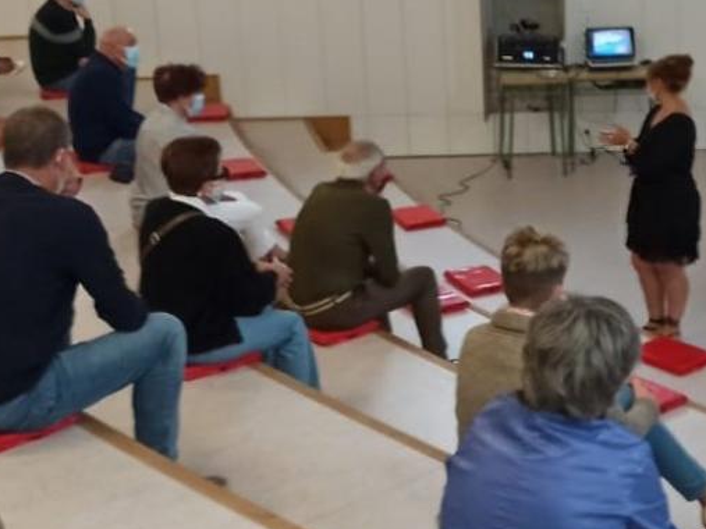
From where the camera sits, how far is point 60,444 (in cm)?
476

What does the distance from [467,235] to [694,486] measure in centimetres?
516

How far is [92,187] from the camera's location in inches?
328

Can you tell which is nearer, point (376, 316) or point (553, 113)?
point (376, 316)

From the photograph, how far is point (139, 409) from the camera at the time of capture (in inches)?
200

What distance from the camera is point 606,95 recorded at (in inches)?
441

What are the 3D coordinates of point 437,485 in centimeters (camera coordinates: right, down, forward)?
(27, 70, 504)

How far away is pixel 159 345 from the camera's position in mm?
4954

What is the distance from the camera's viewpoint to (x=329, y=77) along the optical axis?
11.4 metres

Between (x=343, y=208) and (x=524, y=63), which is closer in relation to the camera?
(x=343, y=208)

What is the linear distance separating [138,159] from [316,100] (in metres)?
4.38

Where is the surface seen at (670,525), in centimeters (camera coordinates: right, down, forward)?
(66, 55, 334)

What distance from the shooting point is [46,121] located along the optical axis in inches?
185

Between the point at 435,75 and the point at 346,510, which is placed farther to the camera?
the point at 435,75

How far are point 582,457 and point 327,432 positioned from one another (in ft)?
7.35

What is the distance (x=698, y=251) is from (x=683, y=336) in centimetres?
44

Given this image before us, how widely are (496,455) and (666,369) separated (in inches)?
168

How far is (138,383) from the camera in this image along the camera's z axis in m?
5.01

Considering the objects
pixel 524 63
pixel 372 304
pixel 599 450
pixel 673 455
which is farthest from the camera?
pixel 524 63

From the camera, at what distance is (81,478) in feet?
14.9

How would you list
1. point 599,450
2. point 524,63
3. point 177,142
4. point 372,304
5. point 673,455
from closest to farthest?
point 599,450, point 673,455, point 177,142, point 372,304, point 524,63

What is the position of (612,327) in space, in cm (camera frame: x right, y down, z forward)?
(53, 13, 330)

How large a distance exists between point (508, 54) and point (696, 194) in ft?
11.1
